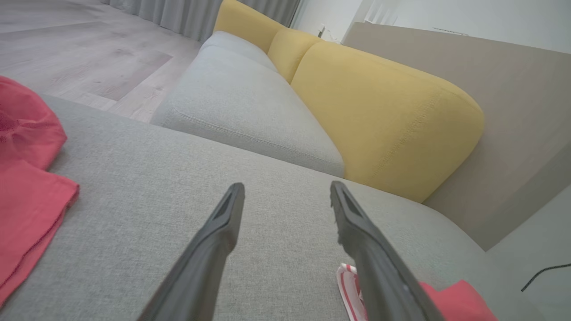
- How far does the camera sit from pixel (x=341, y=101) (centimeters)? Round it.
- approx. 91 centimeters
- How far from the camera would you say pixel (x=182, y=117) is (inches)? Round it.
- approx. 20 inches
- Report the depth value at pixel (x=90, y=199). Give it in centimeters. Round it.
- approx. 19 centimeters
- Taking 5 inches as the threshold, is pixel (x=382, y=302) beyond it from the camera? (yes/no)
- no
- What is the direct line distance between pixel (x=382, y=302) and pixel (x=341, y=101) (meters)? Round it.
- approx. 0.93 meters
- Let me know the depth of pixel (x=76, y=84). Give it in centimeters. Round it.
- approx. 99 centimeters
